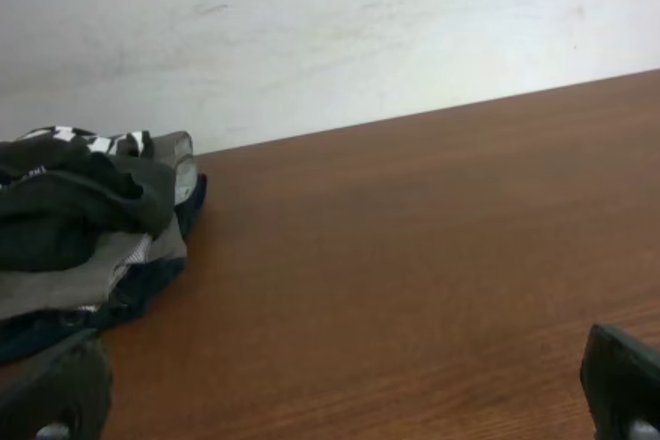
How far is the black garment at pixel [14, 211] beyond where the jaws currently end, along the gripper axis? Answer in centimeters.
22.5 centimeters
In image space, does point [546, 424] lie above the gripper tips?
no
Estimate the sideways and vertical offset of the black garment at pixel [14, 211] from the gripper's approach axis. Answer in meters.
0.235 meters to the left, then 0.098 meters down
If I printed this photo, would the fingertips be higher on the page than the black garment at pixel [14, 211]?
no
